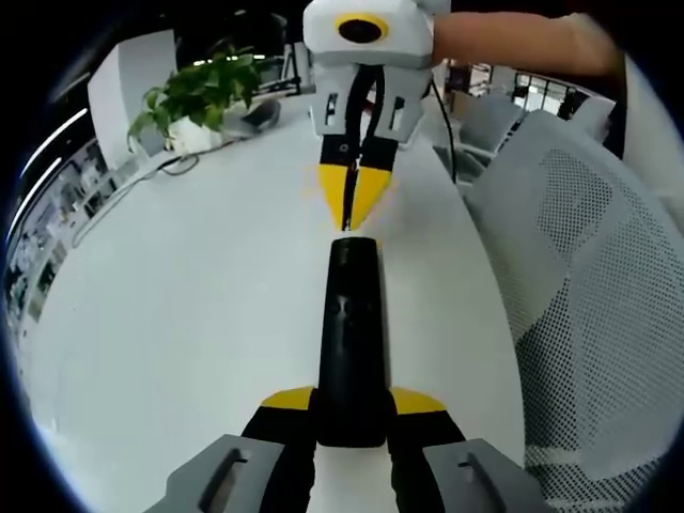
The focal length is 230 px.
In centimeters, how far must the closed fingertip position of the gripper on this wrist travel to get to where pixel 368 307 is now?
3.7

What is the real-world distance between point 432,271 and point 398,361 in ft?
0.27

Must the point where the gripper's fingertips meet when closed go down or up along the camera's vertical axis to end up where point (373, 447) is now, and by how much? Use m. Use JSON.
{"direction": "down", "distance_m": 0.041}

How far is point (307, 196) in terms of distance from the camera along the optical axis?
0.25m

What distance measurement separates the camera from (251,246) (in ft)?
0.67

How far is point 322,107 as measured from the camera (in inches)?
4.81

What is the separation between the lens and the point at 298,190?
0.26 metres

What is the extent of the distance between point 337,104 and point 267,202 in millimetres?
161

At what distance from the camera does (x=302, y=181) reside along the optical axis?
0.908ft

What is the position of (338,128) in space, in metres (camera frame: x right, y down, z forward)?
(-0.011, -0.098, 0.127)

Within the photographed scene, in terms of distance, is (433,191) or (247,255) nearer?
(247,255)

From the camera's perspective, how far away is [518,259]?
0.18 meters

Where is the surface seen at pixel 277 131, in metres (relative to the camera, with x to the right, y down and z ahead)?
(-0.195, -0.363, 0.462)

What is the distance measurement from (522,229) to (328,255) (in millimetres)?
197

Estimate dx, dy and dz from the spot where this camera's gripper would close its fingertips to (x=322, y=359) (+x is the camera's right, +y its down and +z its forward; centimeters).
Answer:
(-1.7, 0.0, 0.5)

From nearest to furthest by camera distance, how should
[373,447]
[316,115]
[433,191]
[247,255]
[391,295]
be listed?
[373,447] < [316,115] < [391,295] < [247,255] < [433,191]

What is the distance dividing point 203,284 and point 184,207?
7.51 inches

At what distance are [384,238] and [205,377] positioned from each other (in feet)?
0.62

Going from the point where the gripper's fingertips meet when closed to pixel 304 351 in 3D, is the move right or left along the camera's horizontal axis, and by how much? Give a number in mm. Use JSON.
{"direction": "left", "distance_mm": 31}

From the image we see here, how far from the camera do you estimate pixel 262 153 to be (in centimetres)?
36.5

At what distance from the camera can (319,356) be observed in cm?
13.9

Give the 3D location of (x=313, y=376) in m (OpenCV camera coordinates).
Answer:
(-0.026, 0.063, 0.130)

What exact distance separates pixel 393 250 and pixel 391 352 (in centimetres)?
9.0

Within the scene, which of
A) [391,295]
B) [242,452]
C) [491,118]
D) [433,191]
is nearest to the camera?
[242,452]

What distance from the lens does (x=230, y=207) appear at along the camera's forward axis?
9.81 inches

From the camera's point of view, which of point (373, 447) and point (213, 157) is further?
point (213, 157)

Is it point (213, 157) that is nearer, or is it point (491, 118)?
point (213, 157)
